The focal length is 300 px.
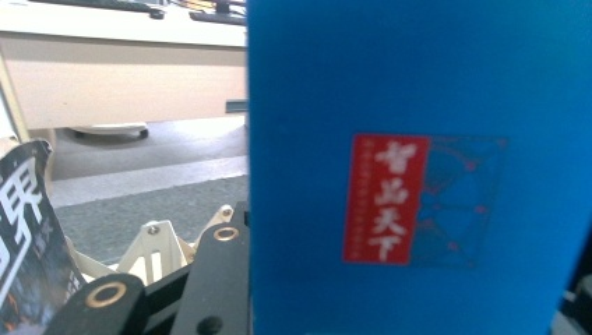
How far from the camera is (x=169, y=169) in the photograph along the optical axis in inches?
64.90

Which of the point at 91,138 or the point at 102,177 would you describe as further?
the point at 91,138

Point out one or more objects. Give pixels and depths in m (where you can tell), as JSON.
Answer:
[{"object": "red label", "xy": [387, 200]}, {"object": "dark printed cover", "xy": [21, 236], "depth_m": 0.159}]

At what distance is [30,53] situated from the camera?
103.6 centimetres

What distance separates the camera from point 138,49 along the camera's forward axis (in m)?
1.19

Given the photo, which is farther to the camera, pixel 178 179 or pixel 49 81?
pixel 178 179

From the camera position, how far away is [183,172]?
64.82 inches

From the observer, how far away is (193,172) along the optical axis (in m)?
1.66

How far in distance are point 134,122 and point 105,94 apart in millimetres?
164

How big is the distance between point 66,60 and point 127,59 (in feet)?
0.66

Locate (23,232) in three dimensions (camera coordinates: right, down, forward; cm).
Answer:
(-14.7, 3.5, 16.1)

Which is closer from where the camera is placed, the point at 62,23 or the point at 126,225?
the point at 62,23

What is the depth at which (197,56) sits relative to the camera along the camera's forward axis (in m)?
1.32

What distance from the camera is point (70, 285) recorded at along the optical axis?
21.0 cm

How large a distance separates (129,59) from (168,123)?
921 mm

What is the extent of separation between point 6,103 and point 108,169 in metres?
0.55

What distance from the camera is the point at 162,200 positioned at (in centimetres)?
143.3

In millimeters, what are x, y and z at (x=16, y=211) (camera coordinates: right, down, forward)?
(-146, 23, 156)
